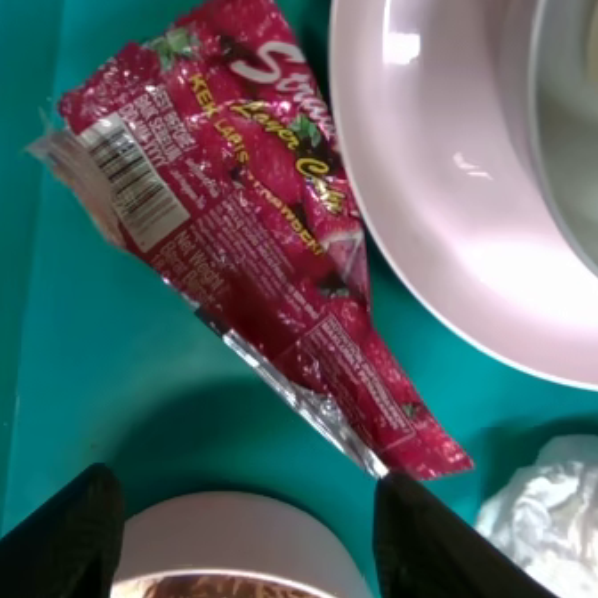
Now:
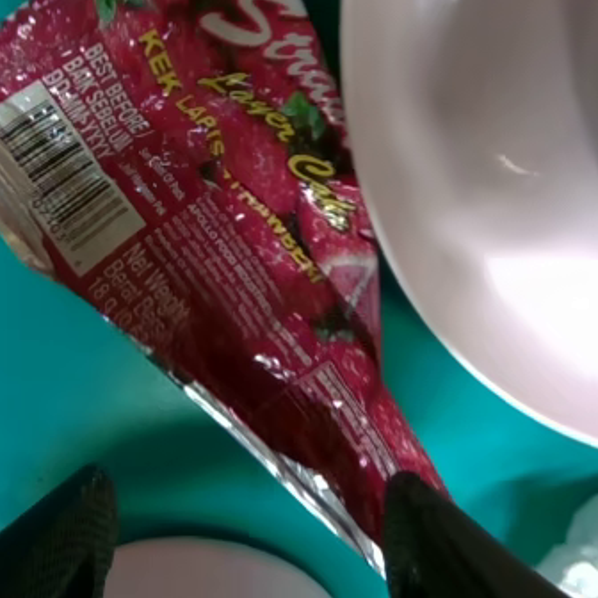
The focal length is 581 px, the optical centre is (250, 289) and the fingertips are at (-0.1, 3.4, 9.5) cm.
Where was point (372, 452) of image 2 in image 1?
[367, 383]
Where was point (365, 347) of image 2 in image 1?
[358, 301]
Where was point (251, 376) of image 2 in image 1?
[272, 330]
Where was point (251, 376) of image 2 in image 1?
[273, 330]
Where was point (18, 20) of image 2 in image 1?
[105, 69]
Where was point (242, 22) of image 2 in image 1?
[260, 66]
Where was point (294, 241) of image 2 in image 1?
[301, 224]
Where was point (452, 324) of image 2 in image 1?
[427, 282]
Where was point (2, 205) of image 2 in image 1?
[90, 198]
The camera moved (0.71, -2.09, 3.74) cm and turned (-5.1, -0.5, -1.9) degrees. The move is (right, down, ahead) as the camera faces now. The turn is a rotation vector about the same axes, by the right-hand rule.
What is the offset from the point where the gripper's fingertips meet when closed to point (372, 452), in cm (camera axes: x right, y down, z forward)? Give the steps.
Same point in image 1: (367, 383)
Lens distortion: small
Without the rotation = (367, 383) rotated by (5.1, 0.5, 1.9) degrees = (369, 335)
Shift in y = 335 - 452 = -117 px
Pixels from centre = 335 - 289 = 46 px
Depth = (focal length * move down - pixels from centre * move ahead) / shift = (581 * (-2.09) - 46 * 3.74) / (-117) = (-1214.29 - 172.04) / (-117) = -1386.33 / (-117) = 11.8 cm
Right of the camera = (x - centre x) * depth / focal length = (372 - 250) * 11.8 / 581 = 2.5 cm
Down from the camera = (y - centre y) * depth / focal length = (452 - 289) * 11.8 / 581 = 3.3 cm
Offset = (right, down, depth) - fingertips = (2.5, 3.3, 11.8) - (-0.1, 3.4, 9.5) = (2.6, -0.1, 2.3) cm
Would the fingertips close on that exact spot? no
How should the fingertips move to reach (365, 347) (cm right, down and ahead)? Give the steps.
Same point in image 1: (358, 301)
Lens distortion: small
Without the rotation = (358, 301) rotated by (5.1, 0.5, 1.9) degrees = (364, 253)
Shift in y = 253 - 347 = -94 px
Pixels from centre = 253 - 289 = -36 px
Depth = (focal length * move down - pixels from centre * move ahead) / shift = (581 * (-2.09) - (-36) * 3.74) / (-94) = (-1214.29 - (-134.64)) / (-94) = -1079.65 / (-94) = 11.5 cm
Right of the camera = (x - centre x) * depth / focal length = (365 - 250) * 11.5 / 581 = 2.3 cm
Down from the camera = (y - centre y) * depth / focal length = (347 - 289) * 11.5 / 581 = 1.1 cm
Offset = (right, down, depth) - fingertips = (2.3, 1.1, 11.5) - (-0.1, 3.4, 9.5) = (2.4, -2.3, 2.0) cm
Would the fingertips close on that exact spot? no
